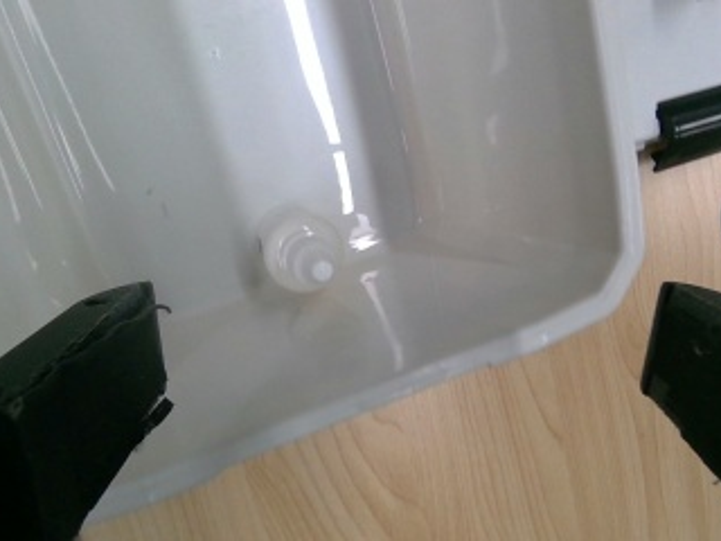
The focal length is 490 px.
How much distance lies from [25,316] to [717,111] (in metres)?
0.345

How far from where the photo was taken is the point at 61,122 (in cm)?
20.1

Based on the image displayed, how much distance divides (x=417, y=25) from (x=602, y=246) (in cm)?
14.2

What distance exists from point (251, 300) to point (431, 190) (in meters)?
0.102

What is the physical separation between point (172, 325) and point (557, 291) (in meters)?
0.168

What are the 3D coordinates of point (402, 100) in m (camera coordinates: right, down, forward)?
(0.020, -0.081, 0.233)

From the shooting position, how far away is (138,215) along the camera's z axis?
21.5 centimetres

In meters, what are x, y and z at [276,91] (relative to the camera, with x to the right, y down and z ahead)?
(-0.038, -0.081, 0.221)

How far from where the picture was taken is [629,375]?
304 millimetres

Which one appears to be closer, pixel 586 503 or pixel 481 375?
pixel 481 375

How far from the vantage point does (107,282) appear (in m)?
0.216

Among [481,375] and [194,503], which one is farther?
[481,375]

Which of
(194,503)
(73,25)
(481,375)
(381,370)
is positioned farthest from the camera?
(481,375)

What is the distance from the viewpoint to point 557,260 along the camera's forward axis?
154mm

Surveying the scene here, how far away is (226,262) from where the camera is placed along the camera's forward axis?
8.98 inches

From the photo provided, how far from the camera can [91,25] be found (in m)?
0.197

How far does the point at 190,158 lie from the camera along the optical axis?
0.710 feet

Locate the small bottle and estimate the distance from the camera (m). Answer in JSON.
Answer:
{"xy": [303, 249], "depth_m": 0.235}
